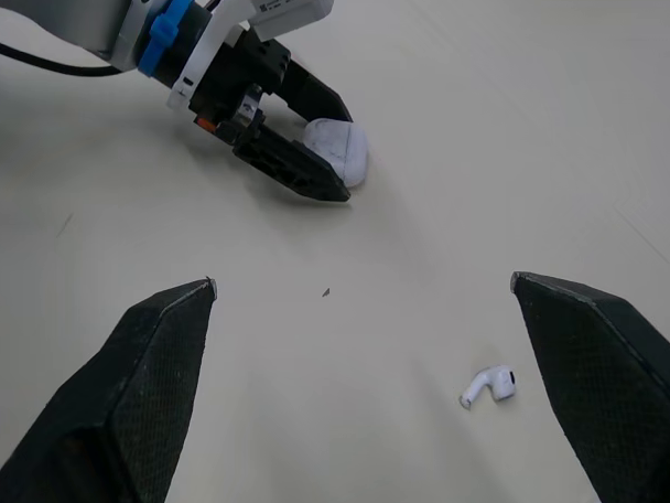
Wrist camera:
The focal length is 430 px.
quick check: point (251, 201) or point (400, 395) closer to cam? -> point (400, 395)
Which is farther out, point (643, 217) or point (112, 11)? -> point (643, 217)
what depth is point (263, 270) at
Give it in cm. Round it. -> 25
